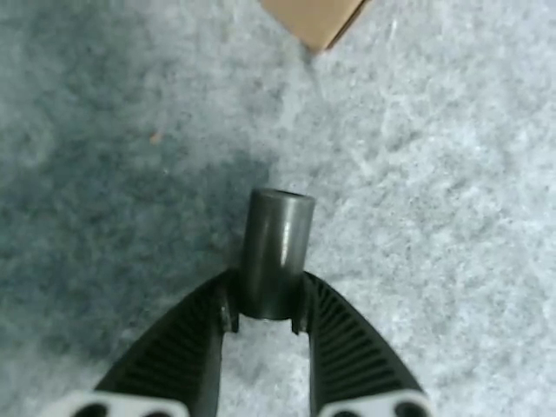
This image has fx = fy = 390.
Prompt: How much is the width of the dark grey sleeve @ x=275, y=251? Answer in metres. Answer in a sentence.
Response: Side to side, the width of the dark grey sleeve @ x=275, y=251 is about 0.018 metres.

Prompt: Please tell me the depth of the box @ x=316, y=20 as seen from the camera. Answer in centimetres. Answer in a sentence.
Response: From the viewpoint of this photo, the box @ x=316, y=20 is 13.1 centimetres away.

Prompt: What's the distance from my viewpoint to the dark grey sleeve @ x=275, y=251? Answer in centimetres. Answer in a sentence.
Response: In this image, the depth of the dark grey sleeve @ x=275, y=251 is roughly 11.1 centimetres.

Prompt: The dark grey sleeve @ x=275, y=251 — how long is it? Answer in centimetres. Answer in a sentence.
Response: The span of the dark grey sleeve @ x=275, y=251 along its longest direction is 3.7 centimetres.

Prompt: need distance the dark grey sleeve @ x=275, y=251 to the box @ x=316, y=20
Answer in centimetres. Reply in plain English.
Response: Straight-line distance, the dark grey sleeve @ x=275, y=251 to the box @ x=316, y=20: 7.9 centimetres.

